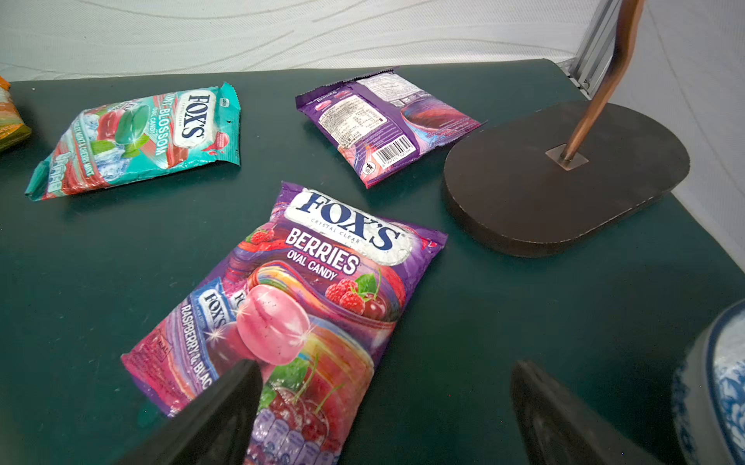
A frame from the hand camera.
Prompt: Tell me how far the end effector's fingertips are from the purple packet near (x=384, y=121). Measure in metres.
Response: 0.230 m

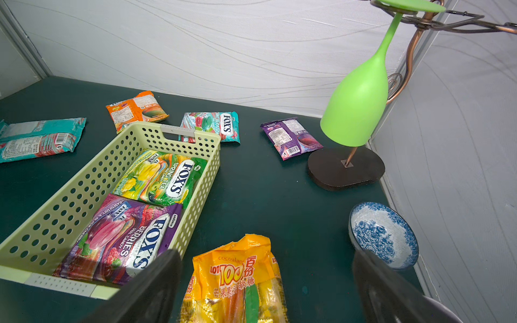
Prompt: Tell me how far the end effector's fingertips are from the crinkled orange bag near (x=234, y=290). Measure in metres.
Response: 0.202 m

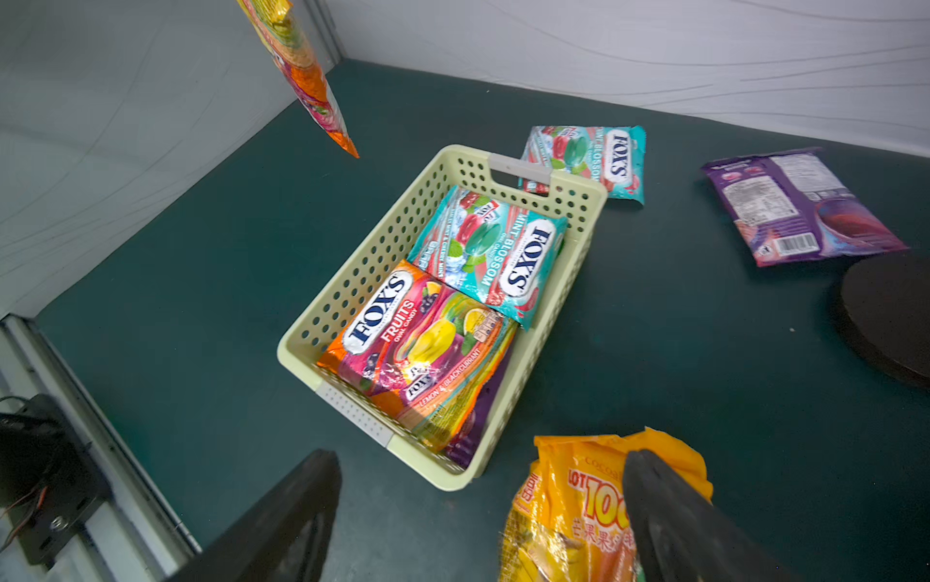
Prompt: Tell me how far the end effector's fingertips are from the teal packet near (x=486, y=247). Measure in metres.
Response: 0.291 m

